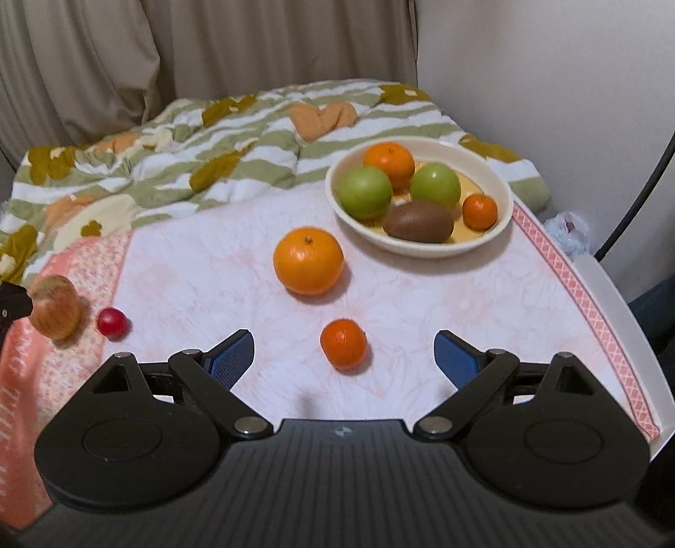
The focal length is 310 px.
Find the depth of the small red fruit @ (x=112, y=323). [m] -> 0.234 m.
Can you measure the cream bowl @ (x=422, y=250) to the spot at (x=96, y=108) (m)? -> Just about 1.456 m.
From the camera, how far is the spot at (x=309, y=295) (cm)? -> 27.0 cm or so.
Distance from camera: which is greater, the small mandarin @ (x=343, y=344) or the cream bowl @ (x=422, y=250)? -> I think the cream bowl.
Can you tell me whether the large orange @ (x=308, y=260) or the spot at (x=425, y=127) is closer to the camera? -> Pretty sure it's the large orange @ (x=308, y=260).
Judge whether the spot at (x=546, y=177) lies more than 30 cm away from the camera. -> Yes.
